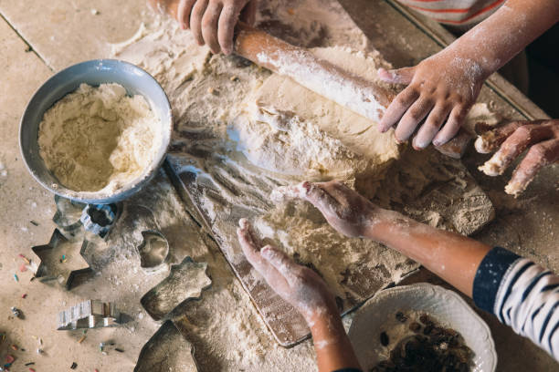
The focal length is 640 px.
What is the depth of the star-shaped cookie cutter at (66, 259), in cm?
81.6
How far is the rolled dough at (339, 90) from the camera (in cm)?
82.3
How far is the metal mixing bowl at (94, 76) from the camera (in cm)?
79.5
